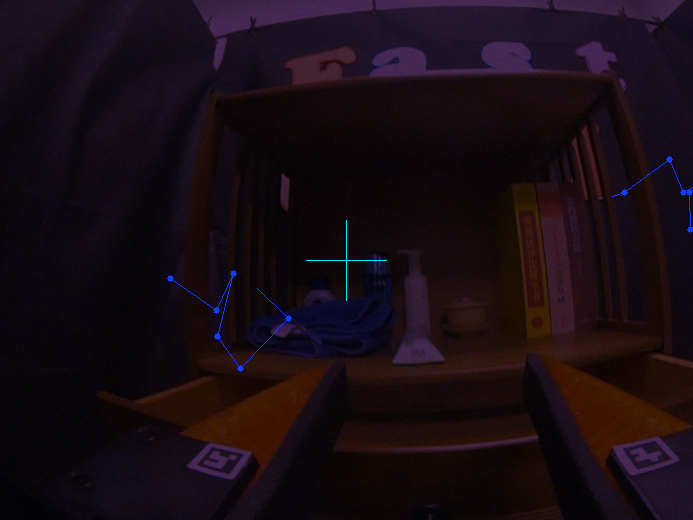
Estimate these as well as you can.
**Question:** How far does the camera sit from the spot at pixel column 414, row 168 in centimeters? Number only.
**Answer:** 71

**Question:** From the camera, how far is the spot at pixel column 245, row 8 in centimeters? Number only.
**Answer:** 209

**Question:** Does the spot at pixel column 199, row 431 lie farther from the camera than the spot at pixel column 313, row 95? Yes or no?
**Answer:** No

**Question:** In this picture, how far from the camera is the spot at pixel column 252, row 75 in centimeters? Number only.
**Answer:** 157

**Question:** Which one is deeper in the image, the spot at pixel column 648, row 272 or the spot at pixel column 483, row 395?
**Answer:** spot at pixel column 483, row 395

